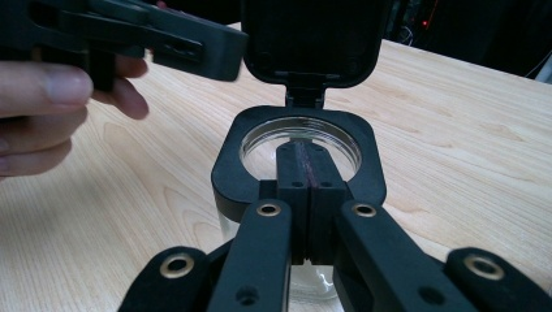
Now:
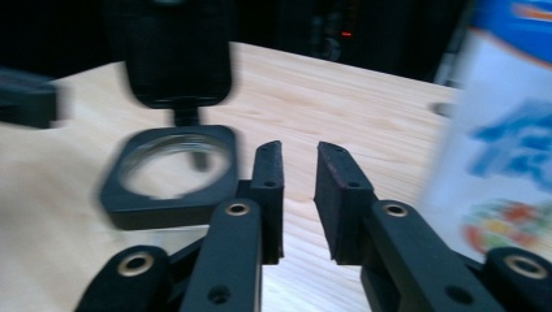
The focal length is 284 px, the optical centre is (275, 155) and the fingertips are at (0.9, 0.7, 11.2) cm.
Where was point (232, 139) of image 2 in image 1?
[363, 132]
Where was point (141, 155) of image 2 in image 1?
[258, 135]
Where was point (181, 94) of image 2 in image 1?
[308, 70]
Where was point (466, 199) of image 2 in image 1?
out of view
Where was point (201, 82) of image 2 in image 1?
[333, 58]
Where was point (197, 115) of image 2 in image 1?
[322, 97]
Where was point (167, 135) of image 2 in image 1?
[285, 116]
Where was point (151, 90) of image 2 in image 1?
[271, 61]
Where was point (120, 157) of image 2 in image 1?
[238, 135]
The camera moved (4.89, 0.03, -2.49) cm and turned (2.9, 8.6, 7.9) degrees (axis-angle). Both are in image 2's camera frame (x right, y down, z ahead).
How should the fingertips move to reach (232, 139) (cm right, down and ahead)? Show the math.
Match in image 1: (363, 132)
Lens distortion: small
Corrected for the turn = (363, 132) rotated by (-2.9, -8.6, -7.9) degrees = (315, 138)
Parallax in x = 315 - 232 = 83 px
Pixels from centre = 315 - 275 = 40 px
Depth = (focal length · move right - pixels from centre · move ahead) / parallax = (284 · 4.89 - 40 · (-2.49)) / 83 = (1388.76 - (-99.6)) / 83 = 1488.36 / 83 = 17.9 cm
Right of the camera = (x - centre x) · depth / focal length = (232 - 275) · 17.9 / 284 = -2.7 cm
Down from the camera = (y - centre y) · depth / focal length = (139 - 155) · 17.9 / 284 = -1.0 cm
From the fingertips = (right, down, depth) - fingertips = (-2.7, -1.0, 17.9) - (0.9, 0.7, 11.2) = (-3.6, -1.7, 6.7) cm
Between the fingers? no
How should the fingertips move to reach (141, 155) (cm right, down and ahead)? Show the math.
Match in image 1: (258, 135)
Lens distortion: small
Corrected for the turn = (258, 135) rotated by (-2.9, -8.6, -7.9) degrees = (213, 155)
Parallax in x = 213 - 141 = 72 px
Pixels from centre = 213 - 275 = -62 px
Depth = (focal length · move right - pixels from centre · move ahead) / parallax = (284 · 4.89 - (-62) · (-2.49)) / 72 = (1388.76 - 154.38) / 72 = 1234.38 / 72 = 17.1 cm
Right of the camera = (x - centre x) · depth / focal length = (141 - 275) · 17.1 / 284 = -8.1 cm
Down from the camera = (y - centre y) · depth / focal length = (155 - 155) · 17.1 / 284 = 0.0 cm
From the fingertips = (right, down, depth) - fingertips = (-8.1, 0.0, 17.1) - (0.9, 0.7, 11.2) = (-9.0, -0.7, 5.9) cm
Between the fingers? no
